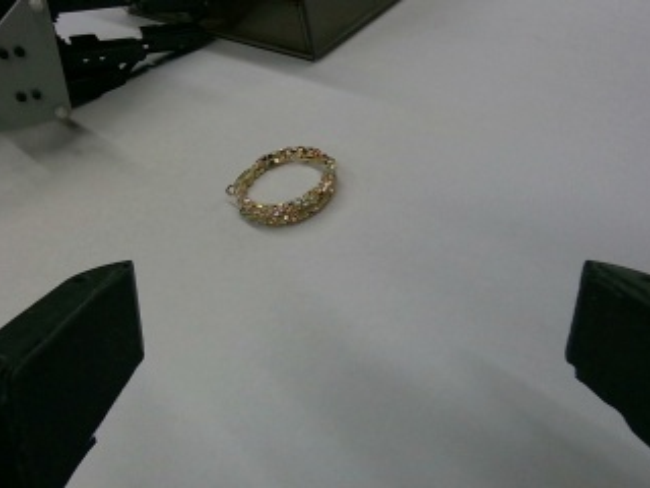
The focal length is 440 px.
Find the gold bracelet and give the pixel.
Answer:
(285,184)

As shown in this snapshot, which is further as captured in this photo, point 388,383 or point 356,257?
point 356,257

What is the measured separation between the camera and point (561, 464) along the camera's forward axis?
10.8cm

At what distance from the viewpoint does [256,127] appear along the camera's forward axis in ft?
0.750

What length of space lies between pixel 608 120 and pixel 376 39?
0.139 m

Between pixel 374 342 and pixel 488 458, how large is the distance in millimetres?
43

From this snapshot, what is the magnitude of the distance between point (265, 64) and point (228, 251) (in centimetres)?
15.1

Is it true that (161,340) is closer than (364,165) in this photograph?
Yes

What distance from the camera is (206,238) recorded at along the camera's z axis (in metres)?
0.181

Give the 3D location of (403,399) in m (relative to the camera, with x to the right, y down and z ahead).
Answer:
(0.022, 0.044, 0.125)

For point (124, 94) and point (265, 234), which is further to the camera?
point (124, 94)

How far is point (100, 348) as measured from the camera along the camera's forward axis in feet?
0.243

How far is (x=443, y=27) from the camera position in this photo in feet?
0.855

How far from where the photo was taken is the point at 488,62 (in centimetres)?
22.8

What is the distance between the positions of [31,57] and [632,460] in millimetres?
296

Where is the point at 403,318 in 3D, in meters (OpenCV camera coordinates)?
(0.025, 0.024, 0.142)

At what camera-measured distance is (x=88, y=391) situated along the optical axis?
71mm

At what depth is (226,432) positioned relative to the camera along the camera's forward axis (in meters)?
0.127
